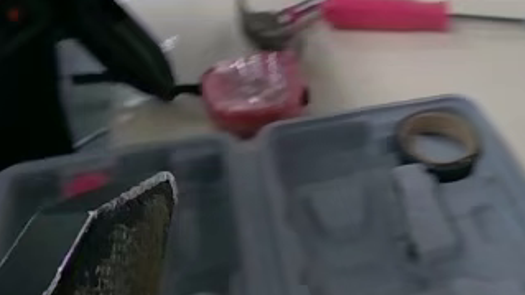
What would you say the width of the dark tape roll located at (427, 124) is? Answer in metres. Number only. 0.044
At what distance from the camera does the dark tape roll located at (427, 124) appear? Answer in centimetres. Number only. 34.6
